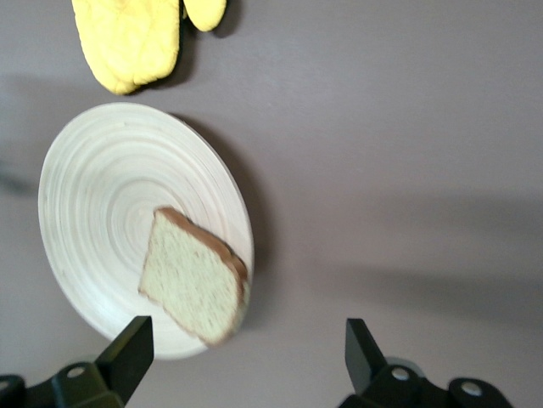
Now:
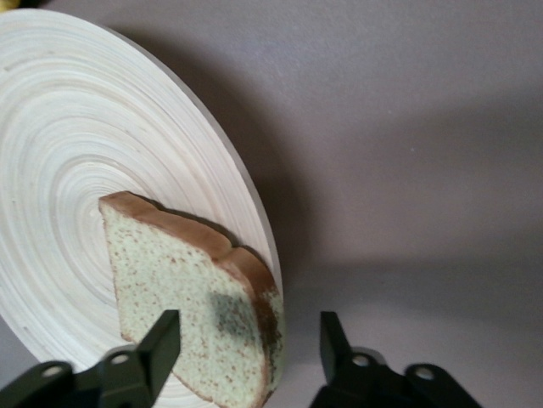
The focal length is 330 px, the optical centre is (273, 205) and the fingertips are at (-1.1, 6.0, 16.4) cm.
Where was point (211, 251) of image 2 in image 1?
[221, 255]
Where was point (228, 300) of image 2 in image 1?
[224, 281]
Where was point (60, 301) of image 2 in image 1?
[94, 260]
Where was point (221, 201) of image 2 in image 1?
[230, 230]
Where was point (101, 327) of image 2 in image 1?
[118, 282]
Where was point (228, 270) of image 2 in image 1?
[229, 267]
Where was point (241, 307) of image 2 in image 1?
[230, 286]
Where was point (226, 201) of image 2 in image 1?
[233, 231]
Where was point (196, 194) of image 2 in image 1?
[216, 222]
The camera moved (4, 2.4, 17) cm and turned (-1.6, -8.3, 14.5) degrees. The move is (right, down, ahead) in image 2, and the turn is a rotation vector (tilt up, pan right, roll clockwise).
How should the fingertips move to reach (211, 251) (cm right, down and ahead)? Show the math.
Match in image 1: (221, 255)
Lens distortion: small
Without the rotation = (221, 255) rotated by (1.6, 8.3, -14.5) degrees = (282, 251)
Shift in x = 282 - 211 = 71 px
Pixels from centre = 282 - 273 = 9 px
Depth = (focal length * move right - pixels from centre * move ahead) / shift = (330 * 4 - 9 * 17) / 71 = (1320 - 153) / 71 = 1167 / 71 = 16.4 cm
Right of the camera = (x - centre x) * depth / focal length = (211 - 273) * 16.4 / 330 = -3.1 cm
Down from the camera = (y - centre y) * depth / focal length = (251 - 205) * 16.4 / 330 = 2.3 cm
Offset = (right, down, depth) - fingertips = (-3.1, 2.3, 16.4) - (-1.1, 6.0, 16.4) = (-2.0, -3.7, 0.0) cm
Between the fingers? no
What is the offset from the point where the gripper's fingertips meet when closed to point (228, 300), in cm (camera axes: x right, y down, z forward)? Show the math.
Match in image 1: (224, 281)
Lens distortion: small
Without the rotation = (224, 281) rotated by (1.6, 8.3, -14.5) degrees = (291, 275)
Shift in x = 291 - 228 = 63 px
Pixels from centre = 291 - 273 = 18 px
Depth = (focal length * move right - pixels from centre * move ahead) / shift = (330 * 4 - 18 * 17) / 63 = (1320 - 306) / 63 = 1014 / 63 = 16.1 cm
Right of the camera = (x - centre x) * depth / focal length = (228 - 273) * 16.1 / 330 = -2.2 cm
Down from the camera = (y - centre y) * depth / focal length = (300 - 205) * 16.1 / 330 = 4.6 cm
Offset = (right, down, depth) - fingertips = (-2.2, 4.6, 16.1) - (-1.1, 6.0, 16.4) = (-1.1, -1.4, -0.3) cm
Between the fingers? maybe
